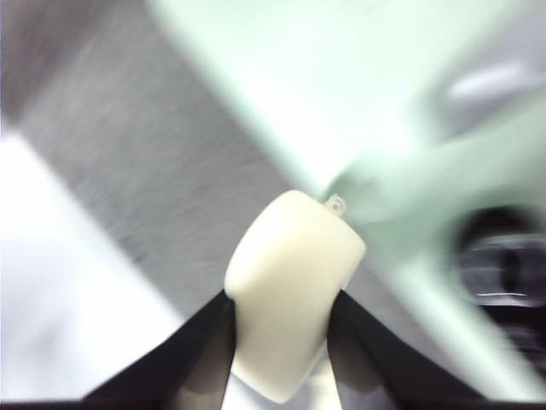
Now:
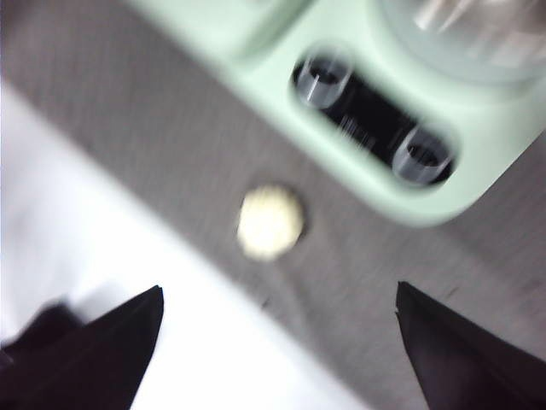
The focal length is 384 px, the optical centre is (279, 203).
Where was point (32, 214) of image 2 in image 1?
[55, 335]
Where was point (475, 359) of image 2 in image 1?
on the gripper
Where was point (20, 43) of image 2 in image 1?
[42, 124]
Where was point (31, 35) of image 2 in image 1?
[55, 115]
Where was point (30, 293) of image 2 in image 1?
out of view
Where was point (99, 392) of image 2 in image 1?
on the gripper
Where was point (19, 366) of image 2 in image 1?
on the gripper
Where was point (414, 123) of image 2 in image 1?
out of view
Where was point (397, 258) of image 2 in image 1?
out of view
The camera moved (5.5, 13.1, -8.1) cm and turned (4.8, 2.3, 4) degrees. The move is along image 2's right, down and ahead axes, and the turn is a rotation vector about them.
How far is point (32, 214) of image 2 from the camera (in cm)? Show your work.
Match in image 1: (55, 335)
Lens distortion: small
Without the rotation = (55, 335) rotated by (-4.8, -2.3, -4) degrees = (37, 393)
Shift in y = 393 - 214 = 179 px
Pixels from centre = 393 - 203 = 190 px
Depth = (focal length × move down - pixels from centre × move ahead) / shift = (384 × 13.1 - 190 × (-8.1)) / 179 = (5030.4 - (-1539)) / 179 = 6569.4 / 179 = 36.7 cm
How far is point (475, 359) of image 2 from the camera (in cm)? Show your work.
Match in image 1: it moves with the camera, so can't triangulate
Estimated depth ≈ 8.0 cm
